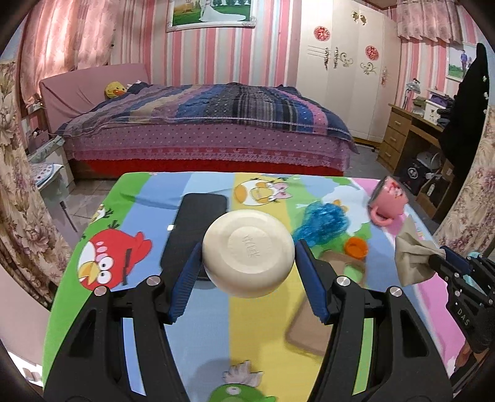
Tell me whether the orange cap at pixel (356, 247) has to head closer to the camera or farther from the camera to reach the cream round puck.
closer
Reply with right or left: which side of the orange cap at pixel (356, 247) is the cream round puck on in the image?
left
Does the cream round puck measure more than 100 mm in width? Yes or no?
no
